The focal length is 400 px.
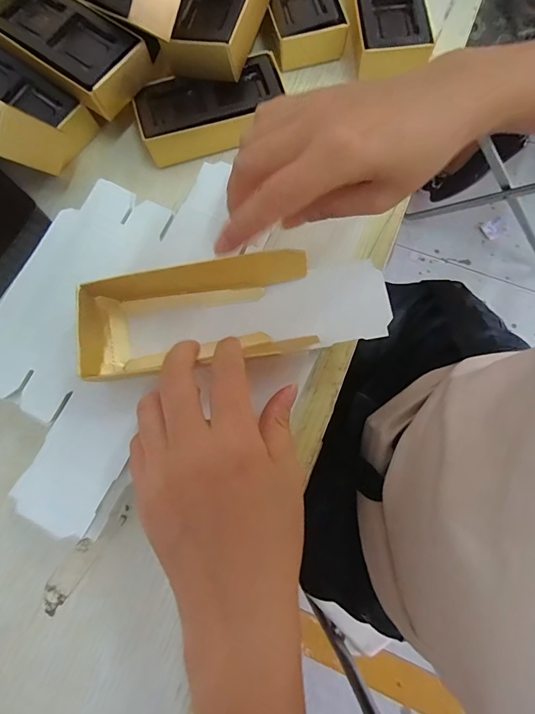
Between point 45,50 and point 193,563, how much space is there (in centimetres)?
33.9

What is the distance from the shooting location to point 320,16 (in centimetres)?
29.5

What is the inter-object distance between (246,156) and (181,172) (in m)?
0.15

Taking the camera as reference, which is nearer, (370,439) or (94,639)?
(94,639)

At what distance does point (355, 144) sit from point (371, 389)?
0.31m

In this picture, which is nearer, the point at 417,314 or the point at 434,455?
the point at 434,455

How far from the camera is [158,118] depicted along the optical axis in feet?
0.96

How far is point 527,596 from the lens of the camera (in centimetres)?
18.5

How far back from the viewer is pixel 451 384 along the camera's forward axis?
1.132 ft

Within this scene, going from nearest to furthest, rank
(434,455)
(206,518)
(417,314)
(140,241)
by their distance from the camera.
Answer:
(206,518), (140,241), (434,455), (417,314)

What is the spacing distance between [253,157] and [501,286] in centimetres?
104.4

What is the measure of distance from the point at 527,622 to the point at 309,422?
14.5 cm

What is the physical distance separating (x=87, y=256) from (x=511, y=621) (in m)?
0.31

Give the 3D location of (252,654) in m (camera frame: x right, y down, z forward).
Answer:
(-0.006, 0.116, 0.171)

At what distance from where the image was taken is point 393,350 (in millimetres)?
451

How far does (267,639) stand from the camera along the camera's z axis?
0.565 ft

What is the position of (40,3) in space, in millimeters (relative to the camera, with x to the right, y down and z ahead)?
(-170, -266, 278)

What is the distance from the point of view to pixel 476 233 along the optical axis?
1037 millimetres

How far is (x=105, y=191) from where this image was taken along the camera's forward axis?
0.27 metres

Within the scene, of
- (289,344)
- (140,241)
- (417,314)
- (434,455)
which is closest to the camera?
(289,344)

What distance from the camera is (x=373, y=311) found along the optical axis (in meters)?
0.24

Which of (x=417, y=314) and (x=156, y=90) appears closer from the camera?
(x=156, y=90)

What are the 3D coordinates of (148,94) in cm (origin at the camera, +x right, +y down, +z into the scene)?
(-9.3, -20.7, 29.6)
